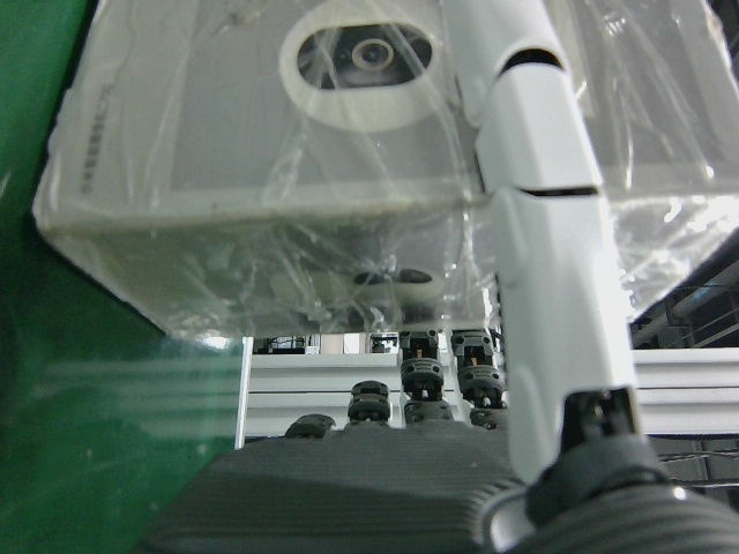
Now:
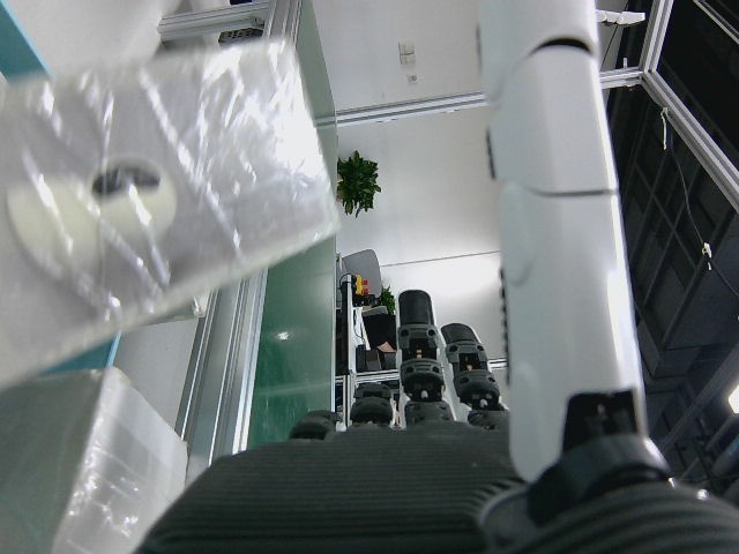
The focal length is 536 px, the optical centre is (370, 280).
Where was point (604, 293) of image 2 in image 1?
moved
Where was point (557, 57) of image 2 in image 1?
moved
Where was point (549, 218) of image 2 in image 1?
moved
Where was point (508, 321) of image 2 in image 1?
on the gripper
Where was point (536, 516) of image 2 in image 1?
on the gripper
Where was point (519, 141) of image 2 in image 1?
moved
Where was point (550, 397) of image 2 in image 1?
moved
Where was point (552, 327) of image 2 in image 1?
moved
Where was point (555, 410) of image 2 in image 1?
moved
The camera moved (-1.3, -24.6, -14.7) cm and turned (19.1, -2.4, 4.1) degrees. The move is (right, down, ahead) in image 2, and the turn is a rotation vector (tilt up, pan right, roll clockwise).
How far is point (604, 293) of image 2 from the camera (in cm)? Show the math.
Same point in image 1: it moved, so can't triangulate
Depth ≈ 8.9 cm
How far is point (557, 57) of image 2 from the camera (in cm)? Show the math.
Same point in image 1: it moved, so can't triangulate
Depth ≈ 9.7 cm
